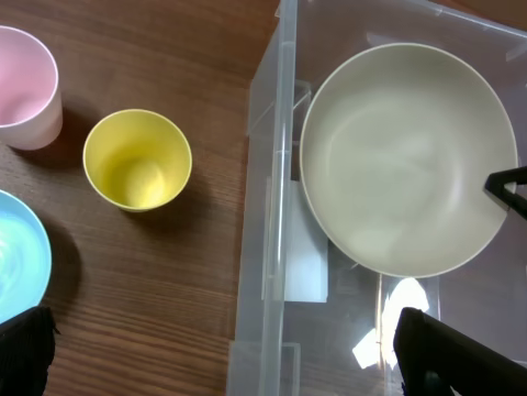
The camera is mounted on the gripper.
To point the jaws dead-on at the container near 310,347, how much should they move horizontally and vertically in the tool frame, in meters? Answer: 0.073 meters to the right; 0.183 meters down.
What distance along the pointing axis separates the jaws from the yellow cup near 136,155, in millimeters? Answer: 242 millimeters.
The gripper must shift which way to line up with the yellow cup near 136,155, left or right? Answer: Left.
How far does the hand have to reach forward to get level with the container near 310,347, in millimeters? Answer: 153 millimeters.
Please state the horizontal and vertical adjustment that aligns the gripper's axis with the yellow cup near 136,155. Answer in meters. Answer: 0.083 meters to the left; 0.037 meters down.
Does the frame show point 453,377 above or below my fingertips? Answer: Below.
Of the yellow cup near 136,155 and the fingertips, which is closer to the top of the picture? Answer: The yellow cup near 136,155.
